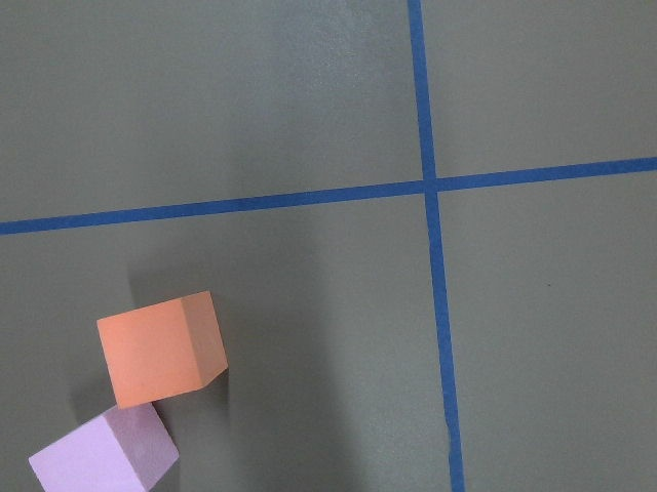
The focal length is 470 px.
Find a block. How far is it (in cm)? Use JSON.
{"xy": [162, 349], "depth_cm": 31.4}
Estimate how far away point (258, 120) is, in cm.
37.3
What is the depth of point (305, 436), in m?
0.368
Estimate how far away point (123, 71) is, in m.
0.380
